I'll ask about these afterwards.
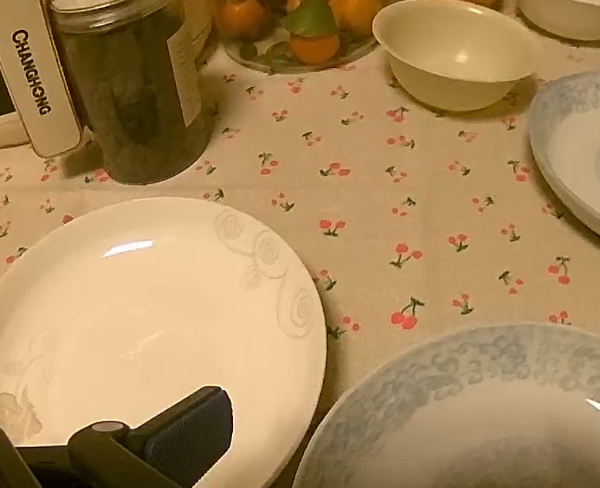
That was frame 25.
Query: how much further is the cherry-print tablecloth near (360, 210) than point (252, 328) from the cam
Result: 5.5 cm
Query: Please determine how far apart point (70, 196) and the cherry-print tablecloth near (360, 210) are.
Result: 18.5 cm
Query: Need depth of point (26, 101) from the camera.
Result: 30.1 cm
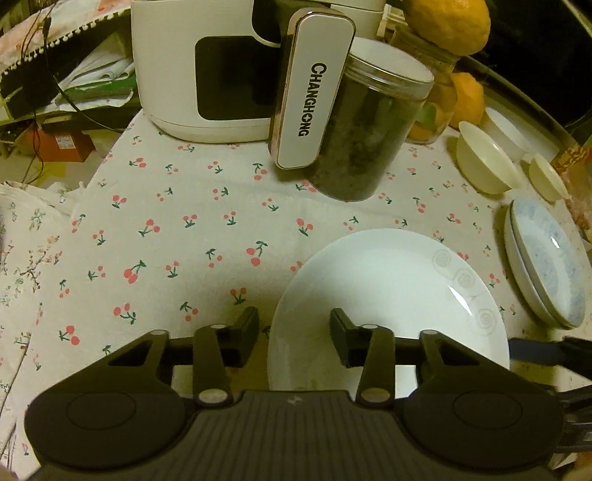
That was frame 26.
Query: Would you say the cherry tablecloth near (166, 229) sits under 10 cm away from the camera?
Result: no
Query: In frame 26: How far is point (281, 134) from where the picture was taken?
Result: 17.0 cm
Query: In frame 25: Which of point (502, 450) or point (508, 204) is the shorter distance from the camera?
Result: point (502, 450)
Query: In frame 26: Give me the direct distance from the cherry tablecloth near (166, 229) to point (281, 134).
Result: 10.8 cm
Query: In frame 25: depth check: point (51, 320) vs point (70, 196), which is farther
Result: point (70, 196)
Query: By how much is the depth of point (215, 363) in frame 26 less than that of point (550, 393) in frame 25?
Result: 14.8 cm
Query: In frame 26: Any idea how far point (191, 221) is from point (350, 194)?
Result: 13.1 cm
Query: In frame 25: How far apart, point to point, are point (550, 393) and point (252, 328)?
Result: 13.7 cm
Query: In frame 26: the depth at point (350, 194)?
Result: 22.5 cm
